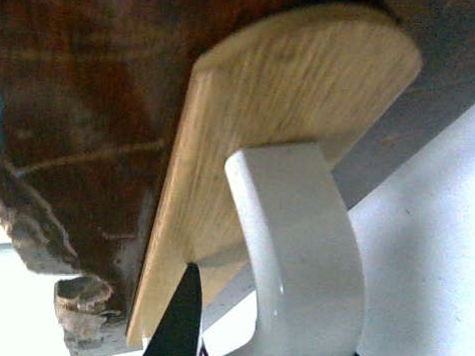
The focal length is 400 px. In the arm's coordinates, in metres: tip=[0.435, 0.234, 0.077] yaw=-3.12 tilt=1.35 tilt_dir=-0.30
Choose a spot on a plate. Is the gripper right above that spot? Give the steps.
Plate: at (282, 91)
Where the gripper would land: (213, 275)
Gap right in the image ≈ 0.042 m
Gap up in the image ≈ 0.044 m
Image right, in the arm's axes = (cos(yaw), sin(yaw)) = (cos(-3.12), sin(-3.12)) = (-1.000, -0.022)
Image up, in the arm's axes = (-sin(yaw), cos(yaw)) = (0.022, -1.000)
Move = gap right * image right + gap up * image up = 0.042 * (-1.000, -0.022) + 0.044 * (0.022, -1.000) = (-0.041, -0.045) m
Goal = tip + move = (0.435, 0.234) + (-0.041, -0.045) = (0.394, 0.189) m
Length of the move = sqrt((-0.041)^2 + (-0.045)^2) = 0.061 m
Lined up (within 0.02 m)? 0.061 >= 0.02, so no
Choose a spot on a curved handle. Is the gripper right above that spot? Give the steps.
Curved handle: at (302, 261)
Where the gripper would land: (213, 275)
Gap right in the image ≈ 0.043 m
Gap up in the image ≈ 0.021 m
Image right, in the arm's axes = (cos(yaw), sin(yaw)) = (cos(-3.12), sin(-3.12)) = (-1.000, -0.022)
Image up, in the arm's axes = (-sin(yaw), cos(yaw)) = (0.022, -1.000)
Move = gap right * image right + gap up * image up = 0.043 * (-1.000, -0.022) + 0.021 * (0.022, -1.000) = (-0.043, -0.022) m
Goal = tip + move = (0.435, 0.234) + (-0.043, -0.022) = (0.392, 0.212) m
Length of the move = sqrt((-0.043)^2 + (-0.022)^2) = 0.048 m
Lined up (within 0.02 m)? 0.048 >= 0.02, so no
